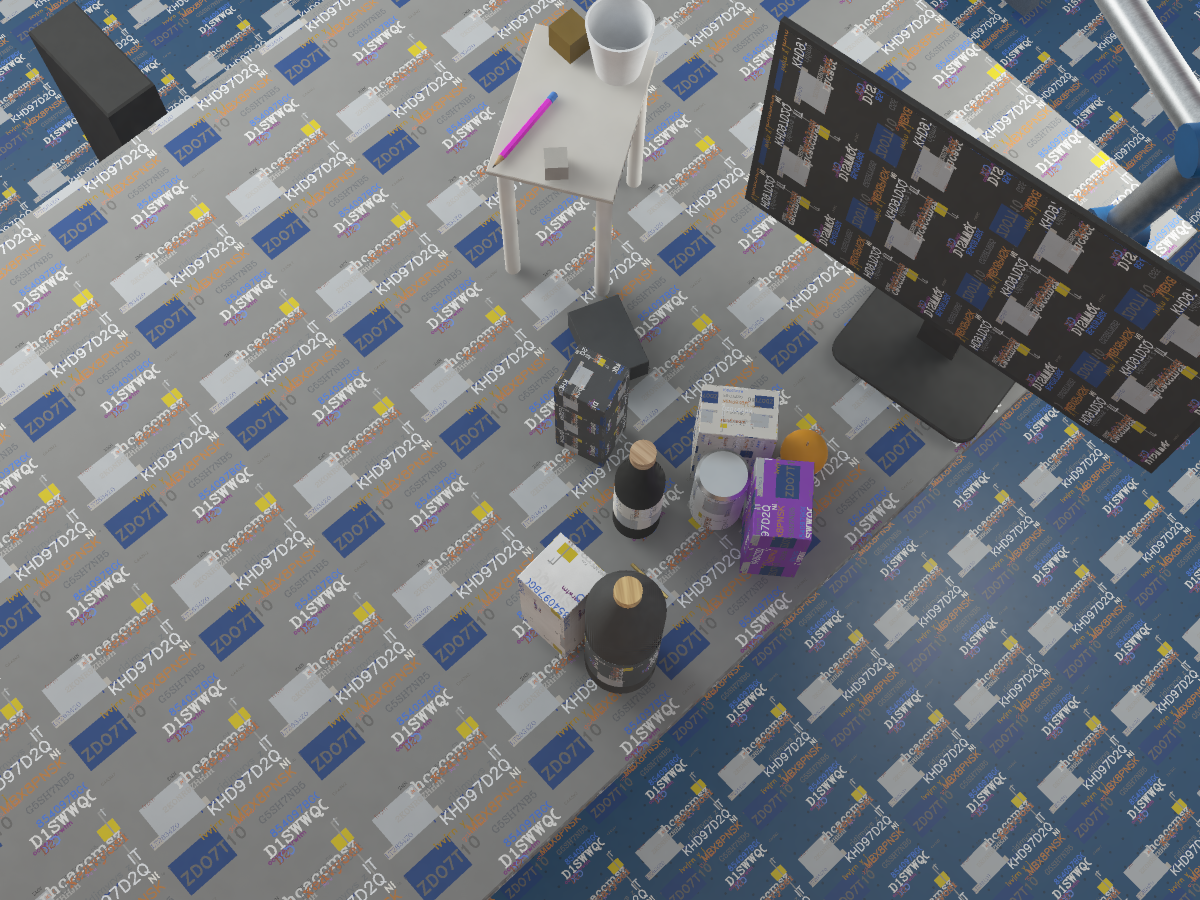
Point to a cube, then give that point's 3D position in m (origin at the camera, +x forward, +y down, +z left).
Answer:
(569, 36), at (1.818, -0.488, 0.036)

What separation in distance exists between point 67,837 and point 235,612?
1.050 ft

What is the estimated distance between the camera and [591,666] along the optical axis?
1.806 metres

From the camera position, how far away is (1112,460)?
295.6 centimetres

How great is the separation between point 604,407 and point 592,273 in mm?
328

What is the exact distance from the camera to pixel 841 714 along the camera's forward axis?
9.115ft

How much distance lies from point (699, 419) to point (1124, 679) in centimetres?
136.5

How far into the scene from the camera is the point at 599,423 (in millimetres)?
1829

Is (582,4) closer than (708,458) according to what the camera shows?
No

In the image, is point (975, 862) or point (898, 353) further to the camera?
point (975, 862)

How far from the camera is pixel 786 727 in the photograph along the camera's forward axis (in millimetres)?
2769

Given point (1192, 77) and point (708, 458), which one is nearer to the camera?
point (1192, 77)

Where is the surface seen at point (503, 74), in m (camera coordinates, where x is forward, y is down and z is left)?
(2.167, -0.528, 0.136)

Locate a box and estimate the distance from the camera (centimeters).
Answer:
(735,423), 181.5 centimeters

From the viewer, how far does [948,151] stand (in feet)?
5.386

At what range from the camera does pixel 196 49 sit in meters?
3.256

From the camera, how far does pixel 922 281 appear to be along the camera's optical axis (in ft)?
6.177

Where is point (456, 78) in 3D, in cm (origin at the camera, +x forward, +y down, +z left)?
(216.4, -52.1, 20.1)

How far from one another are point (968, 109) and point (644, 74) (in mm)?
558
